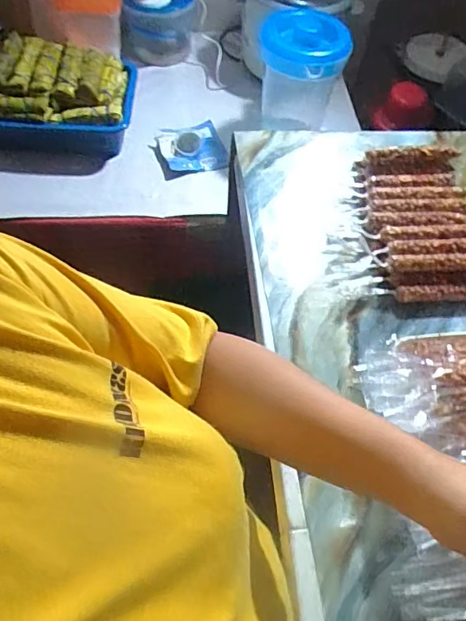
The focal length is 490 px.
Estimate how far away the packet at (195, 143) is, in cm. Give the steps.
Edges: (154, 147), (225, 147)
True size ≈ 15.2 cm
Size in the image = 225 - 154 = 71 px
Distance = focal length × true size / size in the image = 490 × 15.2 / 71 = 104.9 cm
